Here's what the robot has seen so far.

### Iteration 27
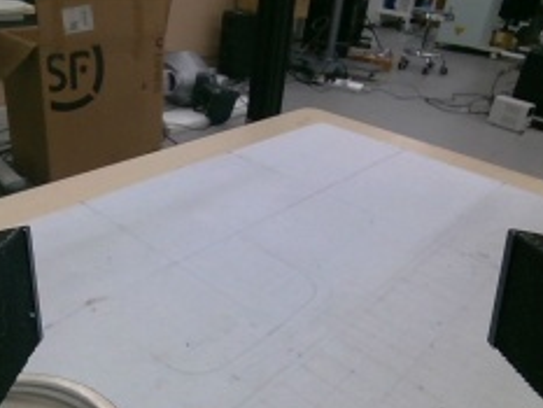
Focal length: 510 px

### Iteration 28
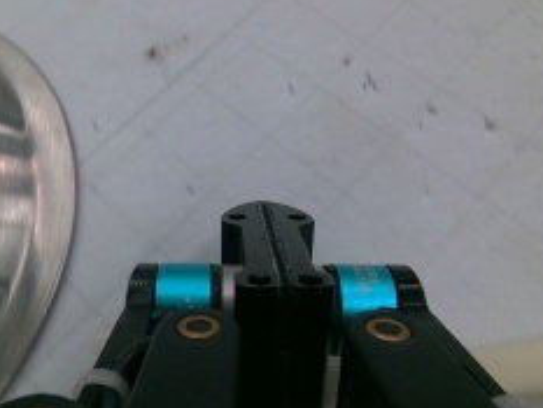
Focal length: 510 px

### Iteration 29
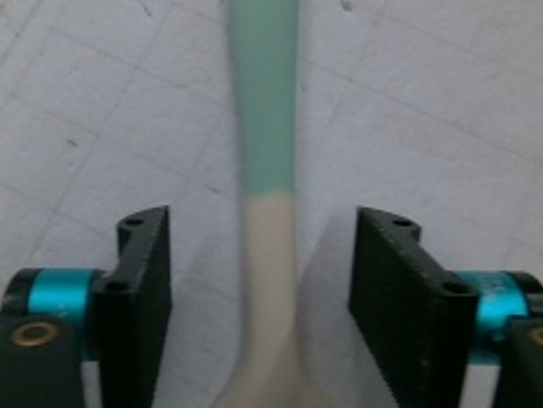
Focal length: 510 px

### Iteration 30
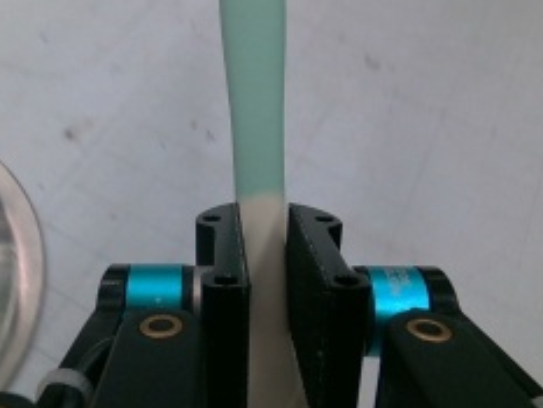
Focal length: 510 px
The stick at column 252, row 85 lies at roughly 0.1 m from the camera.
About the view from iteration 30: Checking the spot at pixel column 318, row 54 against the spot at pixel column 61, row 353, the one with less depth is the spot at pixel column 61, row 353.
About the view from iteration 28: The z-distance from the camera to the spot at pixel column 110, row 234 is 0.1 m.
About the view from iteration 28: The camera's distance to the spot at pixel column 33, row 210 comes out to 0.1 m.
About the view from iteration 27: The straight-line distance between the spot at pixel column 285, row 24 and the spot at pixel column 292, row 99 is 1.6 m.
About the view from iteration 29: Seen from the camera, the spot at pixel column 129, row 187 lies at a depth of 0.1 m.
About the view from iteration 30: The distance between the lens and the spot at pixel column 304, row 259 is 0.1 m.
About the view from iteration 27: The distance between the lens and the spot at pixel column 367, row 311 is 0.4 m.
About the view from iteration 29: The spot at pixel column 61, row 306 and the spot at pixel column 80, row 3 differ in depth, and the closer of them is the spot at pixel column 61, row 306.
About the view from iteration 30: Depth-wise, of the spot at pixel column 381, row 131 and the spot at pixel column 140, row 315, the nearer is the spot at pixel column 140, row 315.
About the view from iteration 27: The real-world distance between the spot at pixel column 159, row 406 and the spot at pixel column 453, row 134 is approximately 2.8 m.
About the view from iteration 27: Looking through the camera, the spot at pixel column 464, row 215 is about 0.5 m away.
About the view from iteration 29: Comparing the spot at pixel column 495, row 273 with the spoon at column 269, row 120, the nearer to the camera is the spot at pixel column 495, row 273.
